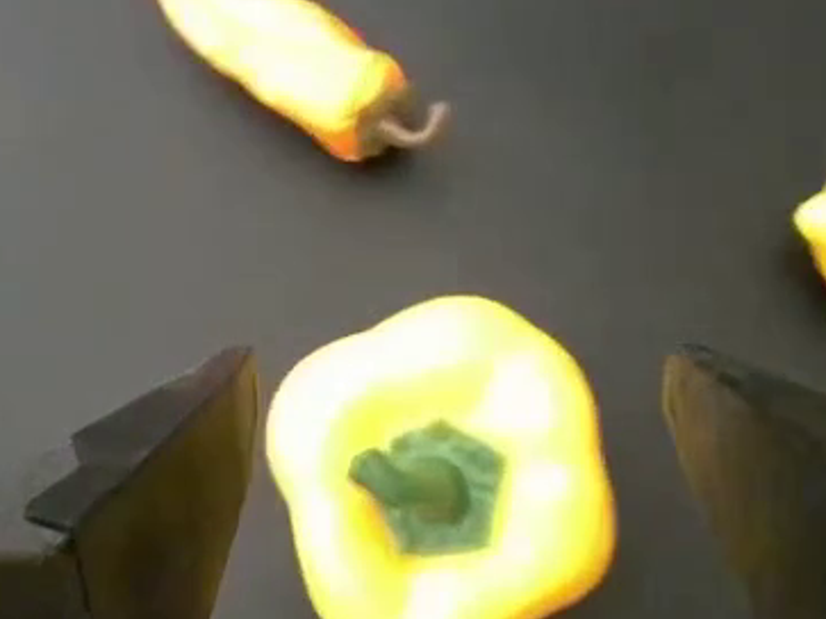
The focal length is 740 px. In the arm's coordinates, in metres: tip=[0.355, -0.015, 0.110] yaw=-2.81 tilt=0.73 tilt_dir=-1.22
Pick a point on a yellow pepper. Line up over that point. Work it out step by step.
Yellow pepper: at (438, 467)
Spot straight below the gripper: (446, 433)
Offset right in the picture ≈ -0.002 m
Offset up in the picture ≈ -0.007 m
Picture right, in the arm's axes = (cos(yaw), sin(yaw)) = (cos(-2.81), sin(-2.81)) = (-0.946, -0.326)
Picture up, in the arm's axes = (-sin(yaw), cos(yaw)) = (0.326, -0.946)
Move = offset right × picture right + offset up × picture up = -0.002 × (-0.946, -0.326) + (-0.007) × (0.326, -0.946) = (0.000, 0.007) m
New position = tip + move = (0.355, -0.015) + (0.000, 0.007) = (0.355, -0.008) m
Length of the move = √(0.000² + 0.007²) = 0.007 m
Already lined up (within 0.02 m)? 0.007 < 0.02, so yes
